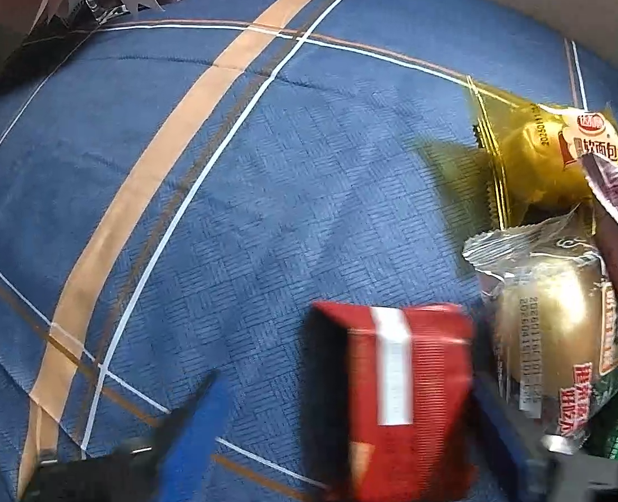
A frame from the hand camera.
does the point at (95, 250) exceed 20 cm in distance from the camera No.
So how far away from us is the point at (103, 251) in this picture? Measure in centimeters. Roughly 14.9 cm.
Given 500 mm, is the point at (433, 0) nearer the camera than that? Yes.
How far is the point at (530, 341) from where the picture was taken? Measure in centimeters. Roughly 9.0 cm.
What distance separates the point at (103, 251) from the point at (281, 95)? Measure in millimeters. Roughly 123 mm.
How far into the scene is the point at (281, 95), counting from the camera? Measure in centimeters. Roughly 17.7 cm.
